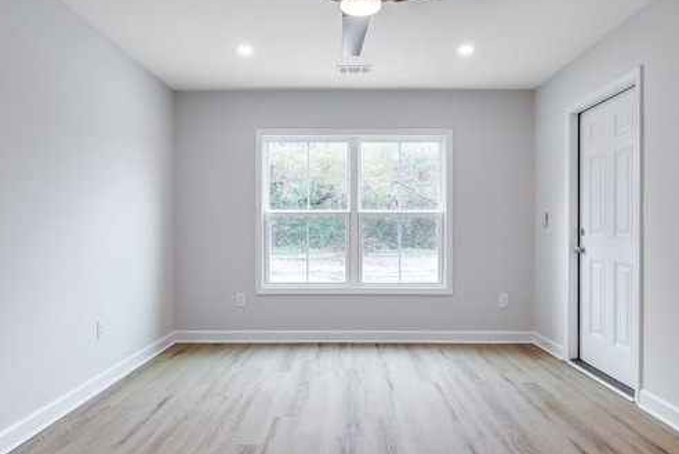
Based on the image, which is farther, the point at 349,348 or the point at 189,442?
the point at 349,348

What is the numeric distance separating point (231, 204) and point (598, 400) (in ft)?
11.3

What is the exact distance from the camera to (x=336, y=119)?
15.5 ft

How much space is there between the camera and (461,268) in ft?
15.4

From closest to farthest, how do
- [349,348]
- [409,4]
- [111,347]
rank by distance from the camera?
[409,4], [111,347], [349,348]

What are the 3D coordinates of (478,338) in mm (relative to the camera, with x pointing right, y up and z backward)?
(1352, -1091, -4652)

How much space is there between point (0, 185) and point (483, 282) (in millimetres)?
3925

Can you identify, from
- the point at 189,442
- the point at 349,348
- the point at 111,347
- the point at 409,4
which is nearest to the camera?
the point at 189,442

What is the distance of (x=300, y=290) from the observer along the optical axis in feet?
15.4

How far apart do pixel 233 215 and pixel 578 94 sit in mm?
3199

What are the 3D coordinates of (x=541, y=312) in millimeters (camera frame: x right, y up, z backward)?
(1907, -808, -4499)

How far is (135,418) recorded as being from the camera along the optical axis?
2783mm

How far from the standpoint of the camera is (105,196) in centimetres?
339

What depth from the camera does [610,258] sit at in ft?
11.4

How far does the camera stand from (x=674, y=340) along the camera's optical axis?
265cm

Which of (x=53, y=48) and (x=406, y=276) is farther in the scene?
(x=406, y=276)

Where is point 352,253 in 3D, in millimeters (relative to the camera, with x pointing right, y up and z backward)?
(130, -261, -4747)

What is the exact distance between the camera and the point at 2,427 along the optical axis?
235 cm

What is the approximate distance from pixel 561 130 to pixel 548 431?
2585mm

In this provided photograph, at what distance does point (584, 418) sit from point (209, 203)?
3.59 metres

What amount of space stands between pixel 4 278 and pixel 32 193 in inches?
19.2

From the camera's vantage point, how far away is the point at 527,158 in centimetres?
470

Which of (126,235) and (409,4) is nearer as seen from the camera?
(409,4)
